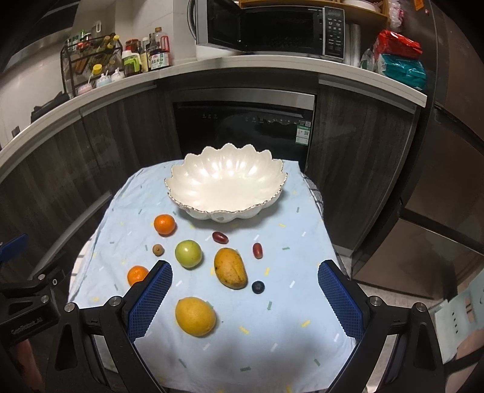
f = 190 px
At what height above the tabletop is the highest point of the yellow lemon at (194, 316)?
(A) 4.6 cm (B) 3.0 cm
A

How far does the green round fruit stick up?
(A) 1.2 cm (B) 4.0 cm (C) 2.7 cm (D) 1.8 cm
B

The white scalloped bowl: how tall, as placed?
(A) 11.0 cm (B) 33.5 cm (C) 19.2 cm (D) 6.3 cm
D

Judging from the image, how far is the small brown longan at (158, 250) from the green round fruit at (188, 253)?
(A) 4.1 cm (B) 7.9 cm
B

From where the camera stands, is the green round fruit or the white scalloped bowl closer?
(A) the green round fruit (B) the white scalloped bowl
A

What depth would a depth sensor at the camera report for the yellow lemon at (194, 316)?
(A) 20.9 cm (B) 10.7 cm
A

